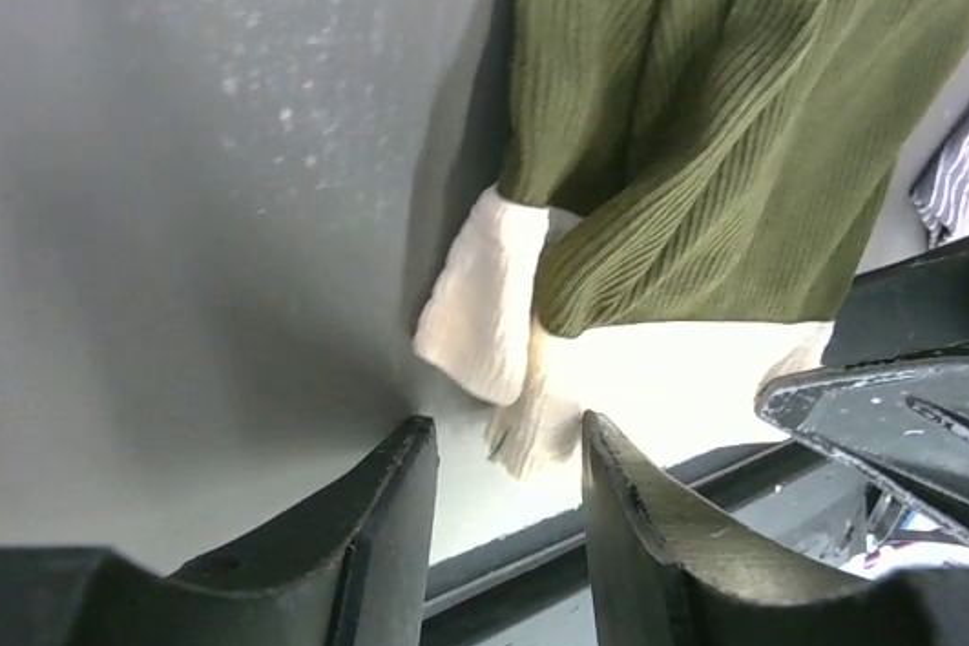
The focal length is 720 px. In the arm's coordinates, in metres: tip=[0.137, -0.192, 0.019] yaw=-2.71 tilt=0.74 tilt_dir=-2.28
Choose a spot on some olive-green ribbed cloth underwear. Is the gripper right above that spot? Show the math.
Olive-green ribbed cloth underwear: at (732, 61)
Going straight down, the gripper lands at: (504, 428)
Gap right in the picture ≈ 0.036 m
Gap up in the picture ≈ 0.071 m
Picture right, in the arm's axes = (cos(yaw), sin(yaw)) = (cos(-2.71), sin(-2.71)) = (-0.908, -0.418)
Picture up, in the arm's axes = (-sin(yaw), cos(yaw)) = (0.418, -0.908)
Move = gap right × picture right + gap up × picture up = 0.036 × (-0.908, -0.418) + 0.071 × (0.418, -0.908) = (-0.003, -0.080) m
Goal = tip + move = (0.137, -0.192) + (-0.003, -0.080) = (0.134, -0.272) m
Length of the move = √((-0.003)² + (-0.080)²) = 0.080 m
Lined up (within 0.02 m)? 0.080 ≥ 0.02, so no
